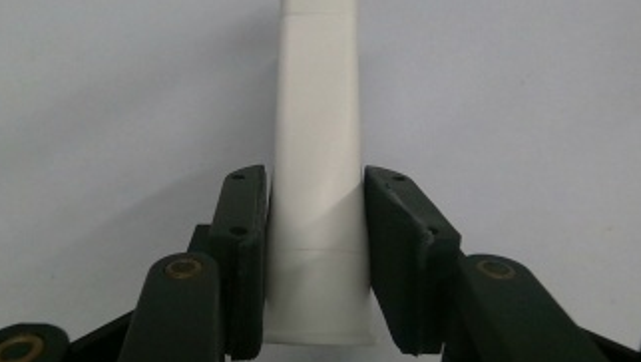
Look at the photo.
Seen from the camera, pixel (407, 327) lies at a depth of 8 cm.
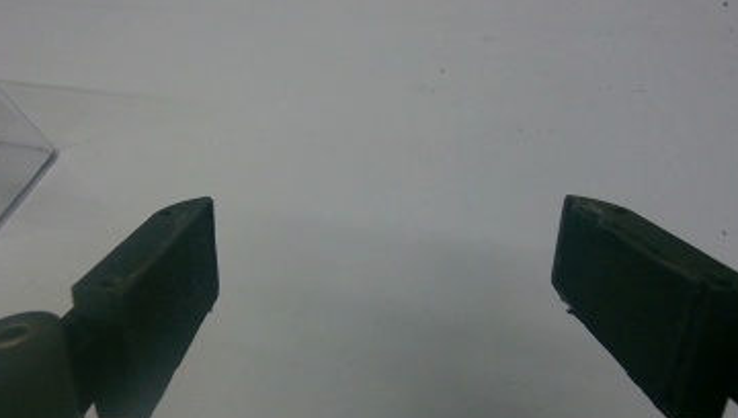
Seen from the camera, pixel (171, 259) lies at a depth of 7 cm.
